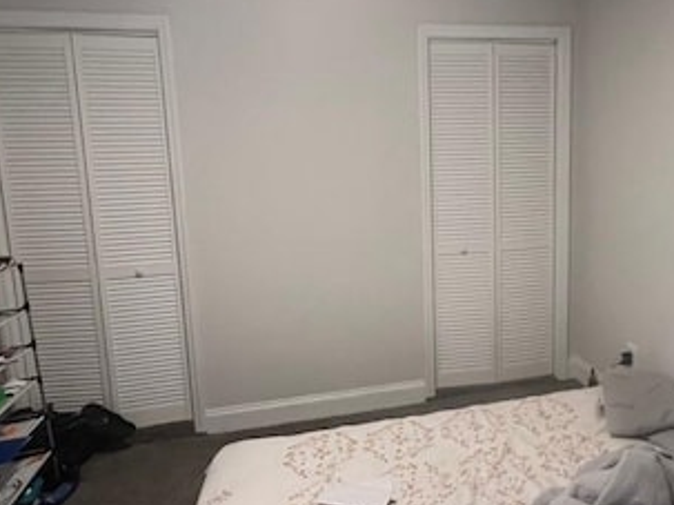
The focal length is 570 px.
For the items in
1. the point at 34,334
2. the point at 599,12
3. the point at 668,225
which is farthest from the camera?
the point at 34,334

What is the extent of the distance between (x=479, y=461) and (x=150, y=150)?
2142 millimetres

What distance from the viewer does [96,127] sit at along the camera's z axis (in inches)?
118

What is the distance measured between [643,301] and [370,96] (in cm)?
170

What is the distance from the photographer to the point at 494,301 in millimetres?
3258

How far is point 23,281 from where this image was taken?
2.97 meters

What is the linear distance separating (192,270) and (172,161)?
22.0 inches

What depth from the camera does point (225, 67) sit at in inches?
115

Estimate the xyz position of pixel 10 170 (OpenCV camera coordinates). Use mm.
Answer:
(-1496, -401, 3043)

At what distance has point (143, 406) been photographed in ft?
10.7

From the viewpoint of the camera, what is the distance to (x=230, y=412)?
3.25 m

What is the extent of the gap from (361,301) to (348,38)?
1390 millimetres

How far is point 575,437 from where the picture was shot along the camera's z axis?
2.00 m

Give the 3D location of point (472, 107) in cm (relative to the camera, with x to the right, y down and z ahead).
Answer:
(76, -80, 304)

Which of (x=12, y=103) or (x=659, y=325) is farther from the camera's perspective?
(x=12, y=103)

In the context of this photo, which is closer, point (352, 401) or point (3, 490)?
point (3, 490)

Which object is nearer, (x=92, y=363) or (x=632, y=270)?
(x=632, y=270)

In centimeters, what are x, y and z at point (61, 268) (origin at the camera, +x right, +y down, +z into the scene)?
(-130, 7, 313)

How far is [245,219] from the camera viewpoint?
3.09 meters

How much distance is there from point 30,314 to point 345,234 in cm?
155

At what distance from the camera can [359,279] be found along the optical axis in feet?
10.4

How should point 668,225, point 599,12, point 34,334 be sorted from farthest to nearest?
point 34,334, point 599,12, point 668,225

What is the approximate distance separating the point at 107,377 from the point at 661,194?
2.85 m
